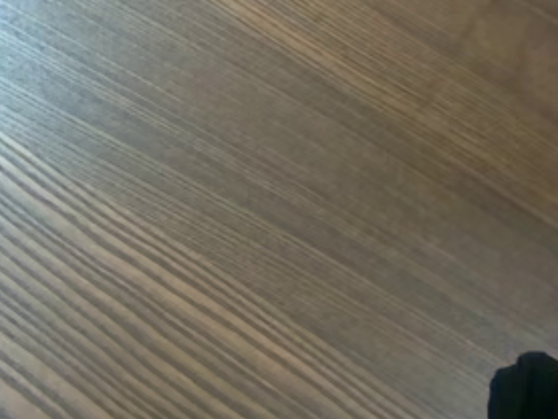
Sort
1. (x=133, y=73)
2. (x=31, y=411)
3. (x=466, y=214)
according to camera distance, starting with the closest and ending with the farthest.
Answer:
(x=31, y=411)
(x=133, y=73)
(x=466, y=214)

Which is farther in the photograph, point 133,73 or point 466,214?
point 466,214

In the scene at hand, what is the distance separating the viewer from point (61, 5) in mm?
335

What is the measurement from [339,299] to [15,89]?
0.202 m

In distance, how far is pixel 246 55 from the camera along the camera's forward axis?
35.3 cm

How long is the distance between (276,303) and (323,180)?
0.227 feet

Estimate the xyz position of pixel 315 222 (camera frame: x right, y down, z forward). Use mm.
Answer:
(18, 6, 352)

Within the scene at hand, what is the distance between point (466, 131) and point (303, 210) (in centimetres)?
10.2

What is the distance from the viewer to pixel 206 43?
0.349 metres

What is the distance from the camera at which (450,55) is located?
14.78 inches

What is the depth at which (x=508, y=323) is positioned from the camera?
36.7cm

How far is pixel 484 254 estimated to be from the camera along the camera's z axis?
0.368 metres

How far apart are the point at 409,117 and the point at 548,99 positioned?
0.082 metres

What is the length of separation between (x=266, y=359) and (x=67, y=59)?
0.188 meters

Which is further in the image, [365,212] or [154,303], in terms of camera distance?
[365,212]

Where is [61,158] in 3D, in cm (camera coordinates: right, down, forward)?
(-11.3, -2.6, 32.8)

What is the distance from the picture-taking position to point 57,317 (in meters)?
0.322

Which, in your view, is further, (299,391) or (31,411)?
(299,391)

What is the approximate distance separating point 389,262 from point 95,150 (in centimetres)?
16.5

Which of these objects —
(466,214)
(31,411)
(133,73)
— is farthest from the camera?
(466,214)

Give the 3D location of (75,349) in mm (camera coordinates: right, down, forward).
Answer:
(-102, 70, 322)

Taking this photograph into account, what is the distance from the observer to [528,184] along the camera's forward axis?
1.237 feet

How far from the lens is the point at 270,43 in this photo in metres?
0.356
